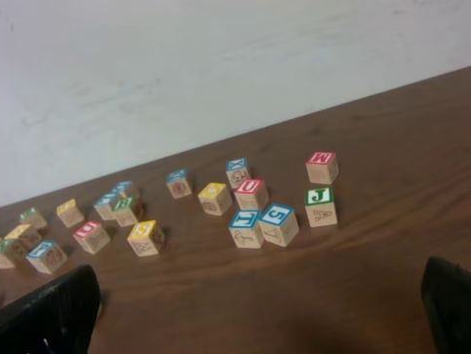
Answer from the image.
The real-world width of the block at (x=278, y=219) is close to 0.04 m.
